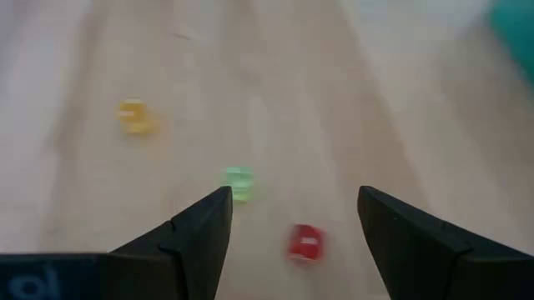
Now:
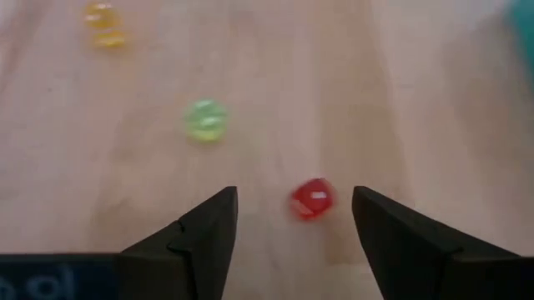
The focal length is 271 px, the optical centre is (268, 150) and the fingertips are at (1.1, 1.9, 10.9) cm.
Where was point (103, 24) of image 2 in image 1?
[136, 119]
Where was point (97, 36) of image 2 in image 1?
[132, 128]
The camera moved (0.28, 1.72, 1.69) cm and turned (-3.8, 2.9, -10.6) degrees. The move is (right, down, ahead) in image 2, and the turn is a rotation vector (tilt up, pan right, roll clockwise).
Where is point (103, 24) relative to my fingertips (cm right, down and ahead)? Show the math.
Same point in image 1: (136, 119)
Lens distortion: small
Without the rotation = (136, 119) rotated by (3.8, -2.9, 10.6) degrees = (127, 74)
Shift in y = 74 - 24 = 50 px
Pixels from centre = 74 - 150 = -76 px
Depth = (focal length × move down - pixels from centre × move ahead) / shift = (271 × 1.72 - (-76) × 1.69) / 50 = (466.12 - (-128.44)) / 50 = 594.56 / 50 = 11.9 cm
Right of the camera = (x - centre x) × depth / focal length = (103 - 268) × 11.9 / 271 = -7.2 cm
Down from the camera = (y - centre y) × depth / focal length = (24 - 150) × 11.9 / 271 = -5.5 cm
From the fingertips = (right, down, depth) - fingertips = (-7.2, -5.5, 11.9) - (1.1, 1.9, 10.9) = (-8.3, -7.4, 1.0) cm
Is that point where the fingertips would close? no
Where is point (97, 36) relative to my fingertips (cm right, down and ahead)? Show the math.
Same point in image 1: (132, 128)
Lens distortion: small
Without the rotation = (132, 128) rotated by (3.8, -2.9, 10.6) degrees = (121, 82)
Shift in y = 82 - 36 = 46 px
Pixels from centre = 82 - 150 = -68 px
Depth = (focal length × move down - pixels from centre × move ahead) / shift = (271 × 1.72 - (-68) × 1.69) / 46 = (466.12 - (-114.92)) / 46 = 581.04 / 46 = 12.6 cm
Right of the camera ≈ -8.1 cm
Down from the camera ≈ -5.4 cm
From the fingertips = (right, down, depth) - fingertips = (-8.1, -5.4, 12.6) - (1.1, 1.9, 10.9) = (-9.2, -7.3, 1.7) cm
Is that point where the fingertips would close? no
